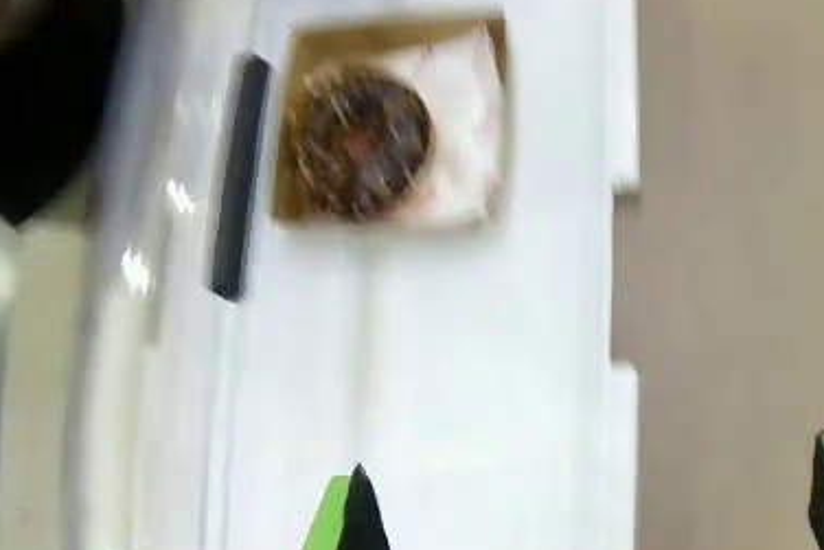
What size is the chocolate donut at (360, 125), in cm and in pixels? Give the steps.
Real span ≈ 9.2 cm
Edge pixels: (343, 217), (373, 71)
Apparent span = √((373 − 343)² + (217 − 71)²) = 149 px
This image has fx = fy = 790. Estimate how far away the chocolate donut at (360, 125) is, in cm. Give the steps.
Distance from the camera = focal length × real span / apparent span = 790 × 9.2 / 149 = 48.8 cm
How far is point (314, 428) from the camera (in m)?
0.449
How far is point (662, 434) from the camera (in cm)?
42.1
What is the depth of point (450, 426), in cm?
43.5
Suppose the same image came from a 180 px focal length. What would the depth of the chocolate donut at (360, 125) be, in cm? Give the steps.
Distance from the camera = focal length × real span / apparent span = 180 × 9.2 / 149 = 11.1 cm
